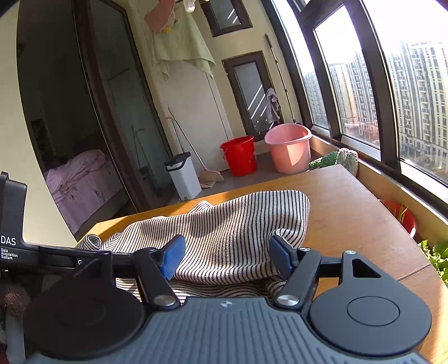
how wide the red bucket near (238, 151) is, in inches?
11.0 inches
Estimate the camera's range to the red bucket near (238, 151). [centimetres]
192.4 centimetres
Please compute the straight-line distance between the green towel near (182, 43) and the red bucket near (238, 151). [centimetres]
117.6 centimetres
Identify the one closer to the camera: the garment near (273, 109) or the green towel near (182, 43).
the green towel
